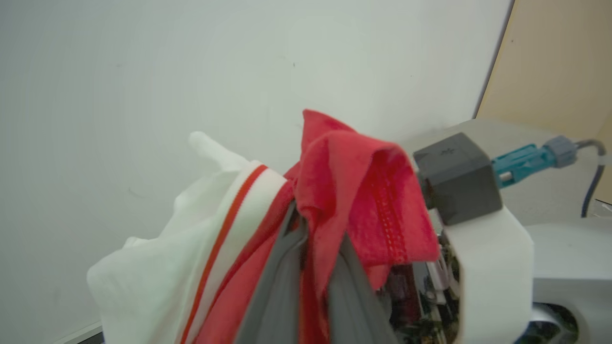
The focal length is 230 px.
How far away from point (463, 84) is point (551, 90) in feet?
1.362

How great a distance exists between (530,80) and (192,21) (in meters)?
1.598

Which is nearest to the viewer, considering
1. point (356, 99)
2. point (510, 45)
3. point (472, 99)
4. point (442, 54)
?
point (356, 99)

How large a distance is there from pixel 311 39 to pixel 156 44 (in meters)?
0.355

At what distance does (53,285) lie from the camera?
43.6cm

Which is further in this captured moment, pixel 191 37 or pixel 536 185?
pixel 536 185

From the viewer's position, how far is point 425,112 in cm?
110.5

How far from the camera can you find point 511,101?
126.0cm

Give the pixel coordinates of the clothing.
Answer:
[356,191]

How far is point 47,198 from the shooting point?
38.5 centimetres

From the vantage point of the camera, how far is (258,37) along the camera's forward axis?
50.7 centimetres

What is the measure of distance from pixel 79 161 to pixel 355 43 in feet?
2.354

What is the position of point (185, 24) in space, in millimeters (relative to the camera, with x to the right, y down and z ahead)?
(-220, -290, 416)

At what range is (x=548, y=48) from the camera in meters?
1.068

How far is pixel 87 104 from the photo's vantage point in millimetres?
374

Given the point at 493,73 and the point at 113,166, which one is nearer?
the point at 113,166

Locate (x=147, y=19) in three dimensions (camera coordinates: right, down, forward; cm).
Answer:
(-26.9, -27.6, 38.0)

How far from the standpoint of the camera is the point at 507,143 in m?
0.816
